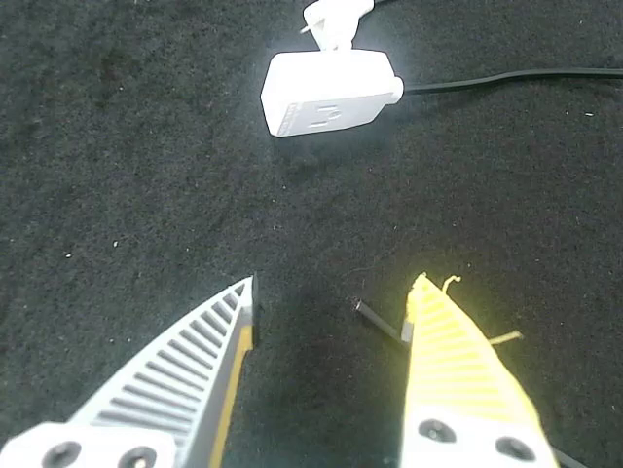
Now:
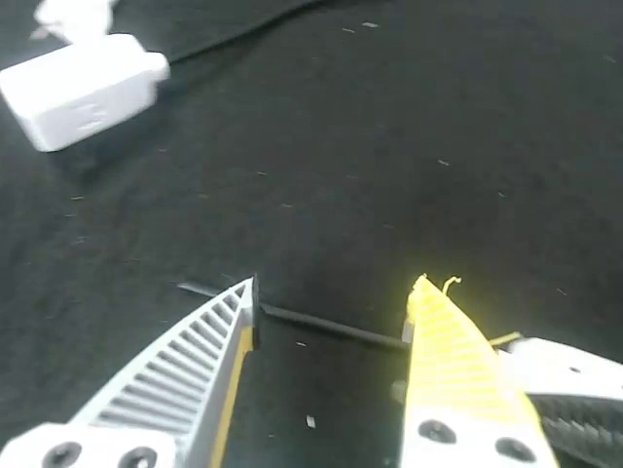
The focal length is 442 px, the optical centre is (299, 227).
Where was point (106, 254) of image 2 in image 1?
[296, 250]
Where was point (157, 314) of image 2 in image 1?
[326, 323]
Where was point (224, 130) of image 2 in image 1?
[429, 169]
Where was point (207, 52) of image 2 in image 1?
[432, 90]
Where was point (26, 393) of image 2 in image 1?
hidden
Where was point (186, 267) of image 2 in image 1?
[362, 288]
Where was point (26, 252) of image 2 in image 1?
[230, 221]
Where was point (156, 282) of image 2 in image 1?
[332, 292]
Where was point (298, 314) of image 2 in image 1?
hidden
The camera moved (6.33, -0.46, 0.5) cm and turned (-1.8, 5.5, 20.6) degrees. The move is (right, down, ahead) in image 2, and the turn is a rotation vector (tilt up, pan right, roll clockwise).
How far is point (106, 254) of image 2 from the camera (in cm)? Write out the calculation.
Match in image 1: (296, 250)
Lens distortion: small
Without the rotation = (296, 250) rotated by (1.8, -5.5, -20.6) degrees = (260, 244)
Shift in x = 260 - 106 = 154 px
Pixels from centre = 260 - 299 = -39 px
Depth = (focal length * move right - pixels from centre * move ahead) / shift = (442 * 6.33 - (-39) * 0.5) / 154 = (2797.86 - (-19.5)) / 154 = 2817.36 / 154 = 18.3 cm
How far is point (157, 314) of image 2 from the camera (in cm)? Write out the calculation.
Match in image 1: (326, 323)
Lens distortion: small
Without the rotation = (326, 323) rotated by (1.8, -5.5, -20.6) degrees = (314, 300)
Shift in x = 314 - 157 = 157 px
Pixels from centre = 314 - 299 = 15 px
Depth = (focal length * move right - pixels from centre * move ahead) / shift = (442 * 6.33 - 15 * 0.5) / 157 = (2797.86 - 7.5) / 157 = 2790.36 / 157 = 17.8 cm
